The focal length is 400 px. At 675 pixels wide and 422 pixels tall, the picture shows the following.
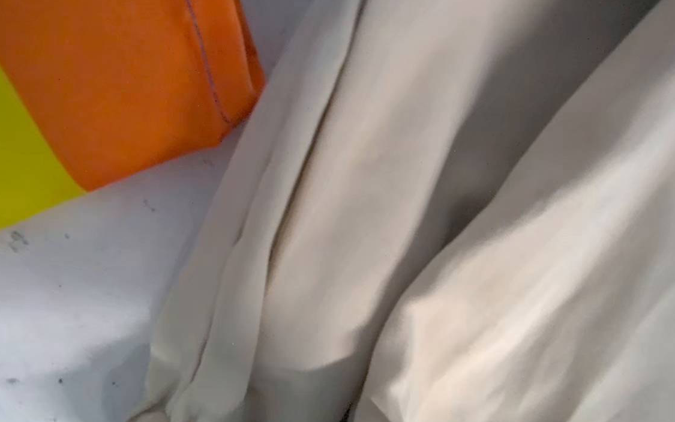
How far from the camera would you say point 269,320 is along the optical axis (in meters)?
0.100

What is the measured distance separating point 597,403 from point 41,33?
16.3 cm

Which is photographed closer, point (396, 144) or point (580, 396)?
point (396, 144)

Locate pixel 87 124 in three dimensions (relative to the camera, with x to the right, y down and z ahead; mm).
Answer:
(-54, -16, 88)

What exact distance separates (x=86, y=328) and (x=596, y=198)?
138 mm

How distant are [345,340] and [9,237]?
3.65 inches

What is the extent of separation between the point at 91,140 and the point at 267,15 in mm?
49

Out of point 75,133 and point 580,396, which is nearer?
point 75,133

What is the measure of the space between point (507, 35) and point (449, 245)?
0.145 ft

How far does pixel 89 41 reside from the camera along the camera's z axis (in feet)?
0.272

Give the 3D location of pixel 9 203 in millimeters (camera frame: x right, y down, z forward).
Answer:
(-74, -1, 89)

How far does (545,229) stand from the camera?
3.76 inches

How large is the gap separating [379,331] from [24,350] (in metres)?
0.104

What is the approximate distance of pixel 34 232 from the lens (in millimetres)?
105

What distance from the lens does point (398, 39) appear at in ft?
0.302

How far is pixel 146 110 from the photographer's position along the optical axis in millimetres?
91

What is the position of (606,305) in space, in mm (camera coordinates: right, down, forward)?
(75, 25, 113)

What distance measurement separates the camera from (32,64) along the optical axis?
0.081m

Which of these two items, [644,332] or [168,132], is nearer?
[168,132]

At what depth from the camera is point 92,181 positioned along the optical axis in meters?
0.094

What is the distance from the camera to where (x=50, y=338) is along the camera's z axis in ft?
0.363
